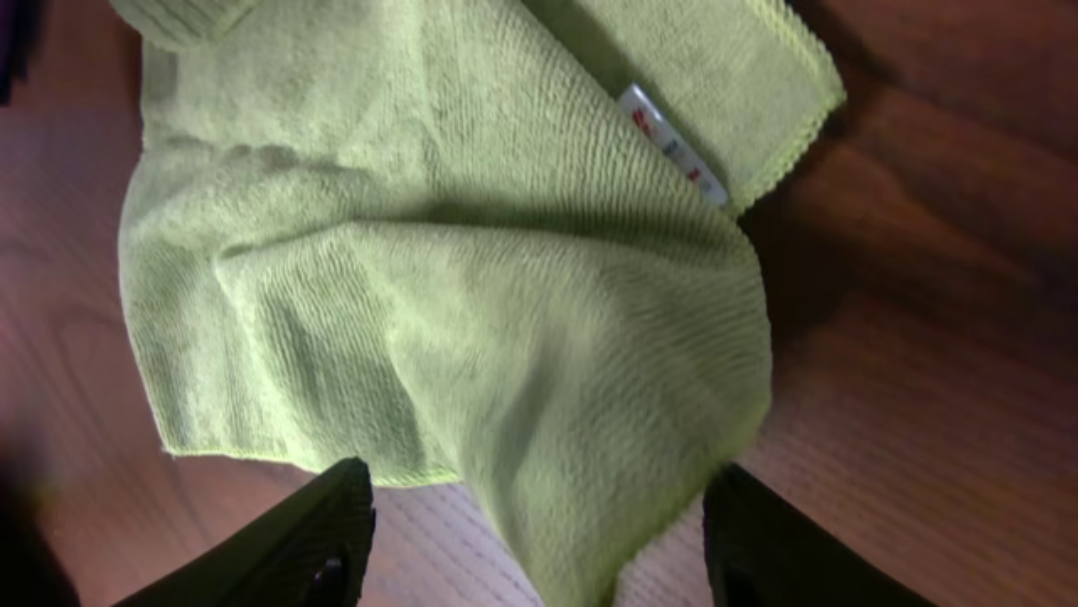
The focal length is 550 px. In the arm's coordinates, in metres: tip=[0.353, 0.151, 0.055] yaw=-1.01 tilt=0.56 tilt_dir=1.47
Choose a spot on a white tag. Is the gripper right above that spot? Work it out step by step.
White tag: at (634, 102)
Going straight down, the gripper lands at: (542, 493)
Error right in the image ≈ 0.001 m
Error up in the image ≈ 0.080 m
Image right, in the arm's axes = (cos(yaw), sin(yaw)) = (cos(-1.01), sin(-1.01)) = (0.532, -0.847)
Image up, in the arm's axes = (-sin(yaw), cos(yaw)) = (0.847, 0.532)
Move = error right × image right + error up × image up = 0.001 × (0.532, -0.847) + 0.080 × (0.847, 0.532) = (0.068, 0.042) m
Goal = tip + move = (0.353, 0.151) + (0.068, 0.042) = (0.421, 0.193) m
Length of the move = √(0.068² + 0.042²) = 0.080 m
Lined up (within 0.02 m)? 0.080 ≥ 0.02, so no
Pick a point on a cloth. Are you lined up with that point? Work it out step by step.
Cloth: at (443, 289)
Going straight down, the gripper lands at: (542, 493)
Error right in the image ≈ -0.042 m
Error up in the image ≈ 0.033 m
Image right, in the arm's axes = (cos(yaw), sin(yaw)) = (cos(-1.01), sin(-1.01)) = (0.532, -0.847)
Image up, in the arm's axes = (-sin(yaw), cos(yaw)) = (0.847, 0.532)
Move = error right × image right + error up × image up = -0.042 × (0.532, -0.847) + 0.033 × (0.847, 0.532) = (0.006, 0.053) m
Goal = tip + move = (0.353, 0.151) + (0.006, 0.053) = (0.359, 0.204) m
Length of the move = √(0.006² + 0.053²) = 0.053 m
Lined up (within 0.02 m)? 0.053 ≥ 0.02, so no
